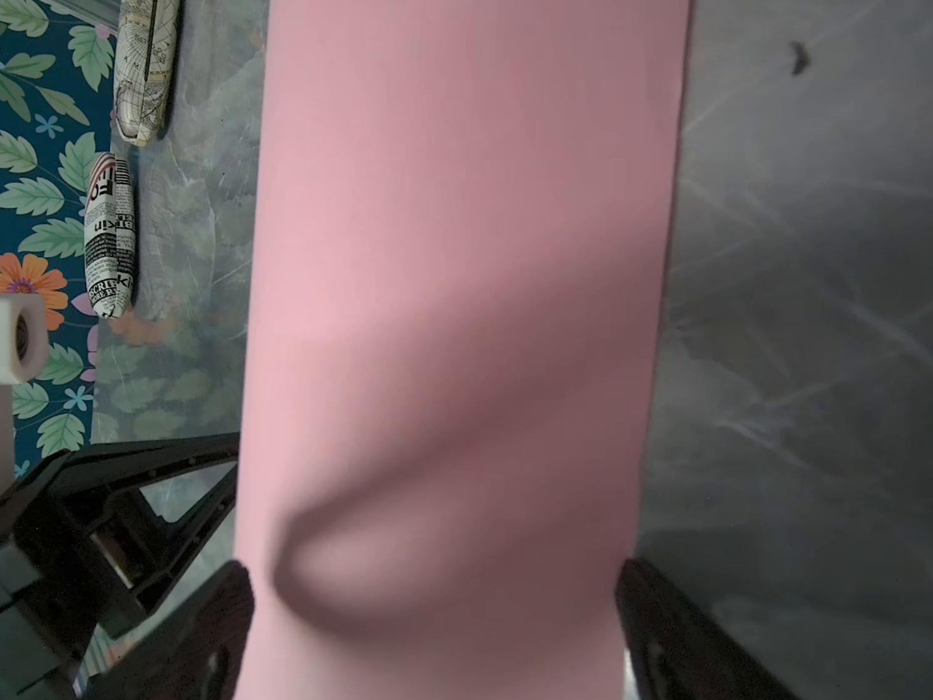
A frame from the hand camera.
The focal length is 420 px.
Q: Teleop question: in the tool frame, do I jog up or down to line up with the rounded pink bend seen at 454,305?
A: up
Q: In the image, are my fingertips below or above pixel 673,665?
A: above
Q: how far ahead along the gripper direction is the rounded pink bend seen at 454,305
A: 24 mm
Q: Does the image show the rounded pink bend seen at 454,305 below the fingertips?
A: no
